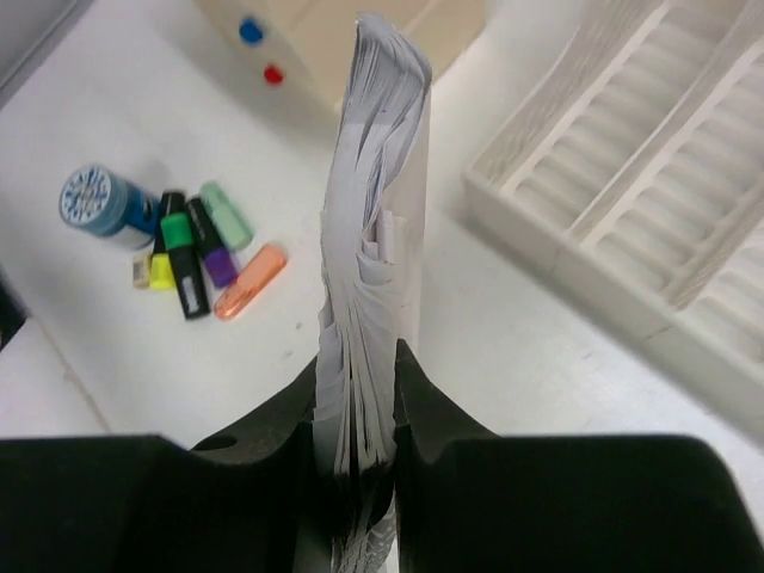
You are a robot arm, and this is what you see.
- To bring the blue jar to the thick booklet, is the motion to the right or to the left in the image? Format: JSON
- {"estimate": "right"}
- Regarding the picture, is the blue jar down or up from the thick booklet? Format: JSON
- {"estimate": "up"}
- The blue jar is fixed in place. Closer to the camera or farther from it: which way does the thick booklet have to go to reach it? Format: JSON
- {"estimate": "farther"}
- Is the blue jar narrow enough to grasp if the fingers open to 14 cm? Format: JSON
- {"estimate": true}
